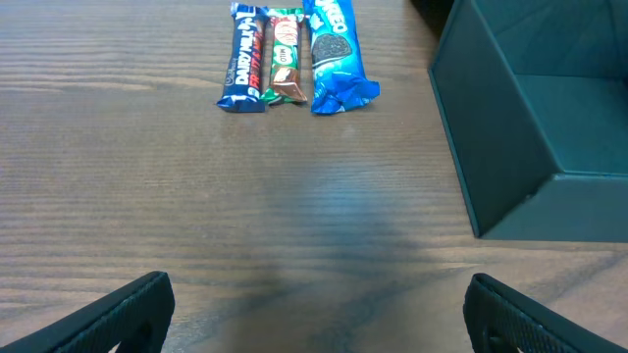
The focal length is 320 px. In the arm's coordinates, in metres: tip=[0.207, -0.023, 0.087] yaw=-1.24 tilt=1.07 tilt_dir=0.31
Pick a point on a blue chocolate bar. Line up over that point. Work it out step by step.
Blue chocolate bar: pixel (240, 101)
Going straight down, the gripper lands at: (305, 340)
Error right in the picture ~ -0.058 m
Error up in the picture ~ 0.172 m
Picture right, in the arm's axes = (cos(yaw), sin(yaw)) = (cos(-1.24), sin(-1.24)) = (0.325, -0.946)
Picture up, in the arm's axes = (-sin(yaw), cos(yaw)) = (0.946, 0.325)
Move = error right * picture right + error up * picture up = -0.058 * (0.325, -0.946) + 0.172 * (0.946, 0.325) = (0.144, 0.111) m
Goal = tip + move = (0.207, -0.023) + (0.144, 0.111) = (0.351, 0.088) m
Distance to move = sqrt(0.144**2 + 0.111**2) = 0.182 m
Lined up already (within 0.02 m)? 0.182 >= 0.02, so no
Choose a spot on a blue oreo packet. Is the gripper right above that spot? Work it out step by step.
Blue oreo packet: pixel (345, 91)
Going straight down, the gripper lands at: (305, 340)
Error right in the picture ~ 0.027 m
Error up in the picture ~ 0.176 m
Picture right, in the arm's axes = (cos(yaw), sin(yaw)) = (cos(-1.24), sin(-1.24)) = (0.325, -0.946)
Picture up, in the arm's axes = (-sin(yaw), cos(yaw)) = (0.946, 0.325)
Move = error right * picture right + error up * picture up = 0.027 * (0.325, -0.946) + 0.176 * (0.946, 0.325) = (0.175, 0.032) m
Goal = tip + move = (0.207, -0.023) + (0.175, 0.032) = (0.382, 0.009) m
Distance to move = sqrt(0.175**2 + 0.032**2) = 0.178 m
Lined up (within 0.02 m)? 0.178 >= 0.02, so no
